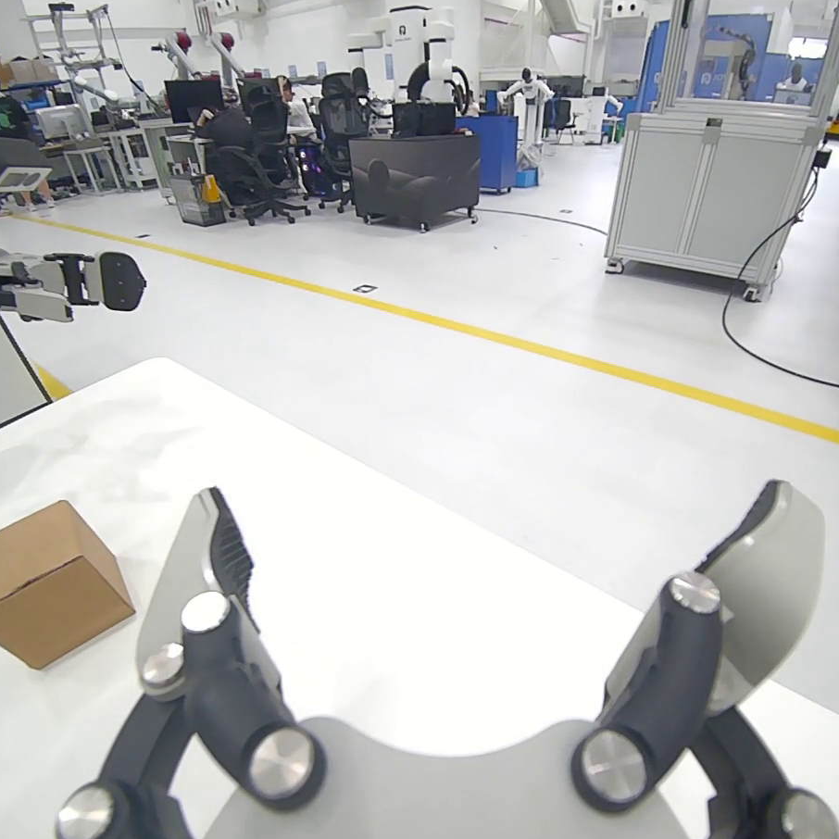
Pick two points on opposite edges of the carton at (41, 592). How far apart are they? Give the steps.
Actual size ≈ 11.5 cm
Edges: (3, 527), (75, 649)
Size in pixels = √((75 − 3)² + (649 − 527)²) = 142 px
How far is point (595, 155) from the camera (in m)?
5.650
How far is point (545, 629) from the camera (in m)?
0.365
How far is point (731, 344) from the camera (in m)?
2.142
